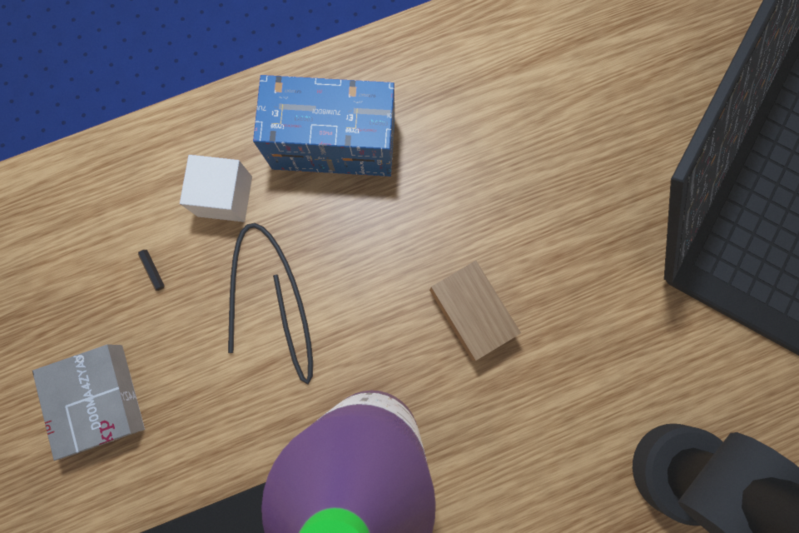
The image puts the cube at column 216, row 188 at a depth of fifty centimetres.
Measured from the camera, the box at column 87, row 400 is forty-eight centimetres away.
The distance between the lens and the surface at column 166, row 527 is forty-nine centimetres.
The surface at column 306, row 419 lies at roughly fifty-one centimetres from the camera.
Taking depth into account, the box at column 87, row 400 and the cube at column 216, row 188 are twenty-two centimetres apart.
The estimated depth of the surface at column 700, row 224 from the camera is fifty-two centimetres.
